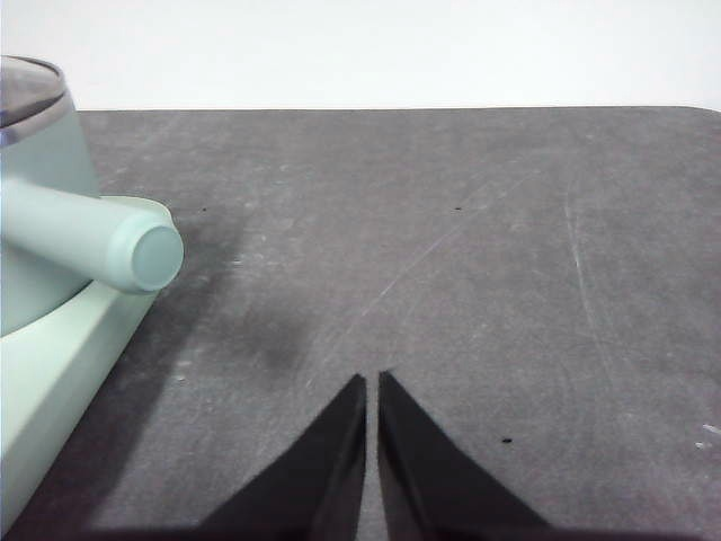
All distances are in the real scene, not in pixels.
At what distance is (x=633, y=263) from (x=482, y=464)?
21.5cm

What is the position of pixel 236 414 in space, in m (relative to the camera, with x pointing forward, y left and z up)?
(0.260, 0.068, -0.074)

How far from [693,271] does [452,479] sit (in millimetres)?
358

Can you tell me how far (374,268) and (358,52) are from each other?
0.382m

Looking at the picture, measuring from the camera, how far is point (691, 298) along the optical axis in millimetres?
335

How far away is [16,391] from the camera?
202 mm

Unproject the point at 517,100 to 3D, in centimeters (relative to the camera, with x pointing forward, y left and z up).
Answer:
(66.4, -19.3, 21.9)

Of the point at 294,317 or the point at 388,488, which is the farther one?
the point at 294,317

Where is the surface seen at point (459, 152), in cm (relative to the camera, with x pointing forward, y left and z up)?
(54.9, -9.7, 12.6)

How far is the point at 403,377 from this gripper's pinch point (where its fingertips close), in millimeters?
161

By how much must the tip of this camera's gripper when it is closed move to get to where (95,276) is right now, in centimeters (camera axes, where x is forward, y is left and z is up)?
(5.9, 9.9, 2.7)

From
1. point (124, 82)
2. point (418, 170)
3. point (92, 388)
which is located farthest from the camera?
point (124, 82)

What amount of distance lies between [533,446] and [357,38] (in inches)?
21.31

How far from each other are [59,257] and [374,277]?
8.14 inches

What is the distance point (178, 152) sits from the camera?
55.5 cm

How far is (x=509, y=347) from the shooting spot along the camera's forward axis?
0.299 meters

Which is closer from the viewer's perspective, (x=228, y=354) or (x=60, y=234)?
(x=60, y=234)

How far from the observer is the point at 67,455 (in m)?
0.240

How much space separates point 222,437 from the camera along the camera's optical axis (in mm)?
248

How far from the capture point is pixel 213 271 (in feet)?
1.203

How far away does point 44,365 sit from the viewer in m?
0.214

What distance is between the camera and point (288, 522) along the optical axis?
6.7 centimetres

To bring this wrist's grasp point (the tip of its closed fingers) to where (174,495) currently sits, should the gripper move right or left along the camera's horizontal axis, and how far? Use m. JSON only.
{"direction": "left", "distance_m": 0.086}

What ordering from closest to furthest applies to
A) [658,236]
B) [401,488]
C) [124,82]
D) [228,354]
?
[401,488]
[228,354]
[658,236]
[124,82]

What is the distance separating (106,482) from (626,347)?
281 mm

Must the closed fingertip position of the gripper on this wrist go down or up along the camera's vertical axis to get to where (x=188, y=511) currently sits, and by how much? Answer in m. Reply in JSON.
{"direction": "down", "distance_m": 0.074}

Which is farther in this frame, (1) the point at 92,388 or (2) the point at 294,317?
(2) the point at 294,317
